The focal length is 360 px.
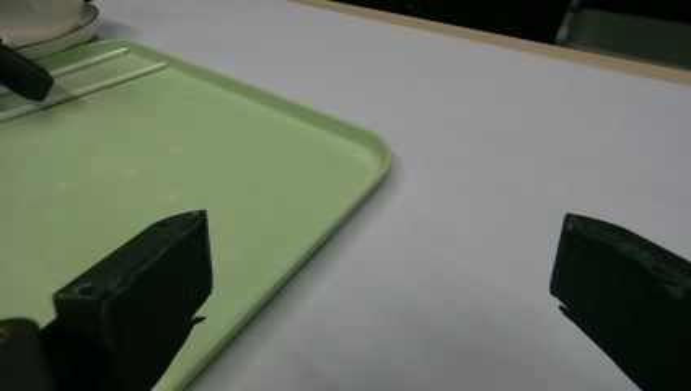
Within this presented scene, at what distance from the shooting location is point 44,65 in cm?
35.0

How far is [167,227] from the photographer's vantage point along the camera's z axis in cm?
8.2

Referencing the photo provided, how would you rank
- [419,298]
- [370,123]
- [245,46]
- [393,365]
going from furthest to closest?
1. [245,46]
2. [370,123]
3. [419,298]
4. [393,365]

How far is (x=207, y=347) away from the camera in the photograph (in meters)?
0.151

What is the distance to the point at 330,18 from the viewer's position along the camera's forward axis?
445 millimetres

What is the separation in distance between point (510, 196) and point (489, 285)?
71 mm

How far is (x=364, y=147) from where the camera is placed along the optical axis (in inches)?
10.05

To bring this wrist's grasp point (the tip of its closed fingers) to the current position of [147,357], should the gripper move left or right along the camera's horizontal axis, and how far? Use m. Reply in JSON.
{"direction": "left", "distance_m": 0.047}

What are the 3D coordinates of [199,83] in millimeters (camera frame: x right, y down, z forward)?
(-135, -104, 329)

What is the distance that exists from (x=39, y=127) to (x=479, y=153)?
34.7cm

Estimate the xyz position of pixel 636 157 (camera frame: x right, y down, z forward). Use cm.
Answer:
(20.5, -2.7, 24.8)

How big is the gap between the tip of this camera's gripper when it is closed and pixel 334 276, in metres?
0.083

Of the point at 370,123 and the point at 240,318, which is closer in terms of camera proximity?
the point at 240,318

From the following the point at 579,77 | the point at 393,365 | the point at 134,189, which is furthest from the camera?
the point at 579,77

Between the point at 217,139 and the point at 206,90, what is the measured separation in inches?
3.11

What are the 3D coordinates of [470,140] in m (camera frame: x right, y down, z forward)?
(0.094, -0.041, 0.265)

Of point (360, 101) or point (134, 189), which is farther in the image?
point (360, 101)

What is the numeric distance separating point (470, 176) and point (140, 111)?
0.884 ft

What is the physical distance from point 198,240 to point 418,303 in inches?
4.79

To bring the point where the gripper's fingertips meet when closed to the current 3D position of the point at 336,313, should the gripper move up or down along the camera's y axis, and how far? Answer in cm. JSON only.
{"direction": "down", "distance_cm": 5.1}

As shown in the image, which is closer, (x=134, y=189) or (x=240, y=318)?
(x=240, y=318)

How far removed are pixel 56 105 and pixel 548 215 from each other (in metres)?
0.401

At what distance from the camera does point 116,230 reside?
8.13 inches

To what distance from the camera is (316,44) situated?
39.1 cm

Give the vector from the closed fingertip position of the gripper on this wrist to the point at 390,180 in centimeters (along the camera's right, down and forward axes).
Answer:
(2.2, -1.7, 12.6)

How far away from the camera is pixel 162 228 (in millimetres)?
82

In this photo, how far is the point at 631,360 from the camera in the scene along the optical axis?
7.0cm
